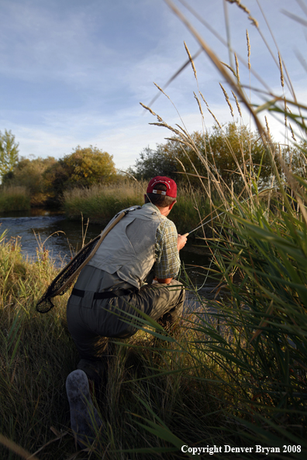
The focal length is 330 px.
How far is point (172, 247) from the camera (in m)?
1.703
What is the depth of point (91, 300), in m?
1.454
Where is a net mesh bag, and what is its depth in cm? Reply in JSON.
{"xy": [76, 266], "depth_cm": 163.2}
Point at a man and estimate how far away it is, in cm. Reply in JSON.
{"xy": [124, 292], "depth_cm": 152.7}
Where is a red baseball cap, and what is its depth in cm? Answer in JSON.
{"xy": [167, 183], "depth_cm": 179.7}
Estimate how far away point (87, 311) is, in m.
1.449
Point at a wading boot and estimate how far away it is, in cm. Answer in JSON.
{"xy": [81, 408], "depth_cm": 124.2}
